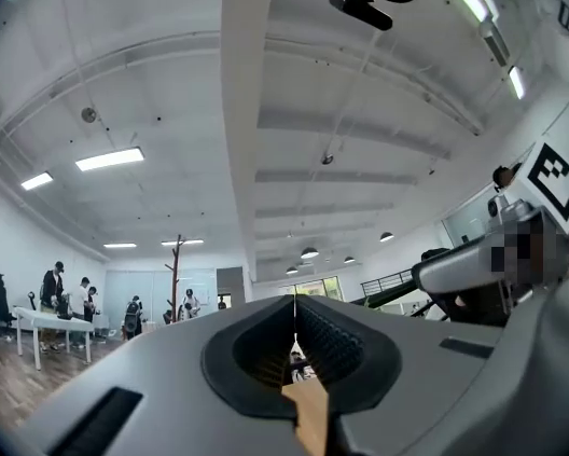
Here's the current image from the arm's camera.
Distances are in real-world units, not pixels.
- Work out how far the spot at pixel (212,240) is from the spot at pixel (384,272).
- Approximately 7.02 metres.
- depth from camera for the spot at pixel (276,111)
- Roughly 2.30 metres.
- What's the camera depth reading for the spot at pixel (202,115)?
- About 2.15 metres from the camera.
